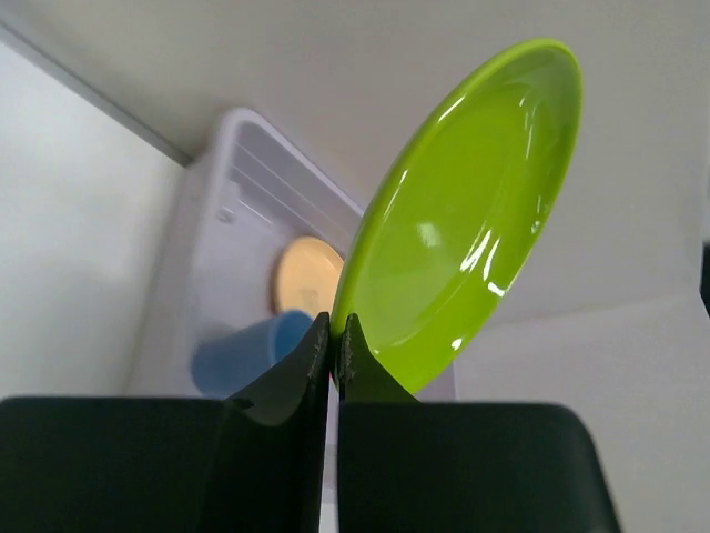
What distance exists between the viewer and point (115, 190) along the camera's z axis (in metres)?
0.445

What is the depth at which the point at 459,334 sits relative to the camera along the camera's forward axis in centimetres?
23.3

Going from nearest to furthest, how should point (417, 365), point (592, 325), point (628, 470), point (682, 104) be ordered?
point (417, 365)
point (682, 104)
point (628, 470)
point (592, 325)

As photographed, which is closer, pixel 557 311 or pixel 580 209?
pixel 580 209

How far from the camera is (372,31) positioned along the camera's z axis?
0.414m

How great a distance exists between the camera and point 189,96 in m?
0.483

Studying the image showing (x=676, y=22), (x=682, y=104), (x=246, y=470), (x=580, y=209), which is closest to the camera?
(x=246, y=470)

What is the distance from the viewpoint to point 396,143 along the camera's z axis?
55.1 centimetres

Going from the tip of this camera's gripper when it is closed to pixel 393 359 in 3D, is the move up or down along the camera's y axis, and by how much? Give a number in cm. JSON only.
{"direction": "down", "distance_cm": 2.5}

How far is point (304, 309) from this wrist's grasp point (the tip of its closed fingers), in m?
0.505

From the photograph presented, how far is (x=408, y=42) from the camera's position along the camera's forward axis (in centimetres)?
42.5

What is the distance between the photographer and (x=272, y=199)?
1.993 feet

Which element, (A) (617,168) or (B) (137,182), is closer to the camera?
(B) (137,182)

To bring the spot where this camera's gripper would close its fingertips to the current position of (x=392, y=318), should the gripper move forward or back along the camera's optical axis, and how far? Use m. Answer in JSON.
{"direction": "forward", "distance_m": 0.050}

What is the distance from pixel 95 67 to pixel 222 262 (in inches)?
9.66

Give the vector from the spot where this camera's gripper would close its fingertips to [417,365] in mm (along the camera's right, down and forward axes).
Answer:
(37, 30, 65)

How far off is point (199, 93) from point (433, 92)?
0.849 feet

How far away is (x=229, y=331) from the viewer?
0.522m

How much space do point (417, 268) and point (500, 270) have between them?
0.211ft

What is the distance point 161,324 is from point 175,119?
0.265 metres

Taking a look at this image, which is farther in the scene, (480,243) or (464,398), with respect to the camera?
(464,398)

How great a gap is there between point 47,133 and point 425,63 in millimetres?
371

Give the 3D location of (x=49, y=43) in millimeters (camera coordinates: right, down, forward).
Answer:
(-298, -220, 420)

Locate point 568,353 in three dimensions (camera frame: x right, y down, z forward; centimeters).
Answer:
(46.8, 18.2, 94.9)

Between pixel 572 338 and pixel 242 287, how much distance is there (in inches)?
29.56

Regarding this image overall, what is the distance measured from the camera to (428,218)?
7.64 inches

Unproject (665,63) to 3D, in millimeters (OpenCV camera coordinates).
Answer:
(317, -211, 441)
